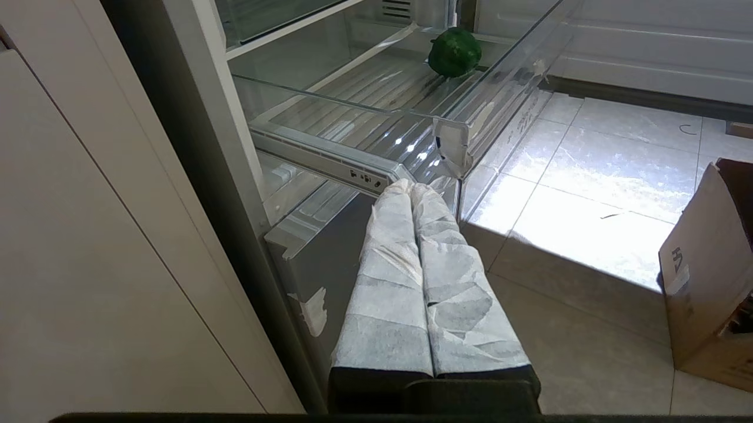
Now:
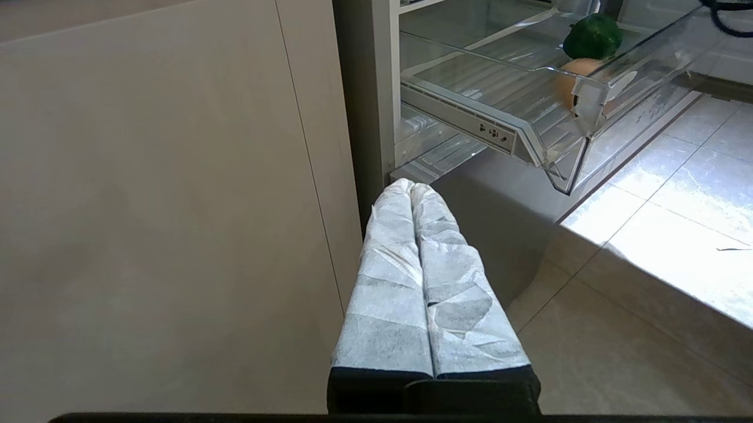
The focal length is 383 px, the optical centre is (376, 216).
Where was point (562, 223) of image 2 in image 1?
[470, 220]
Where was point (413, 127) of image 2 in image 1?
[281, 178]
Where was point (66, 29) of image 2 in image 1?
out of view
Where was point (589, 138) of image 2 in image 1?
[462, 179]
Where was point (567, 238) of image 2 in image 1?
[476, 234]
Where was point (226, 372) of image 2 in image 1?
out of view
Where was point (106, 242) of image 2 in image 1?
out of view
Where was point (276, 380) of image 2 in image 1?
out of view
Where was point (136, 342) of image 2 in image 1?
out of view
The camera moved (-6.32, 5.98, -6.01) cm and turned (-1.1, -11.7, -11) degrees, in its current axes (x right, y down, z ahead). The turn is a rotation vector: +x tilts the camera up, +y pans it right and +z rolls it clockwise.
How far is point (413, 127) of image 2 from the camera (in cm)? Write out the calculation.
Match in image 1: (281, 178)
Lens distortion: small
With the camera's turn undone = (281, 178) rotated by (1.1, 11.7, 11) degrees = (370, 162)
Shift in x = 370 - 413 = -43 px
Pixels from centre = 370 - 376 = -6 px
Depth = (focal length * move right - pixels from centre * move ahead) / shift = (383 * (-6.32) - (-6) * (-6.01)) / (-43) = (-2420.56 - 36.06) / (-43) = -2456.62 / (-43) = 57.1 cm
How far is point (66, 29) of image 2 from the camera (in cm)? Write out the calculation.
Match in image 1: out of view, so can't triangulate
Depth: about 27.9 cm
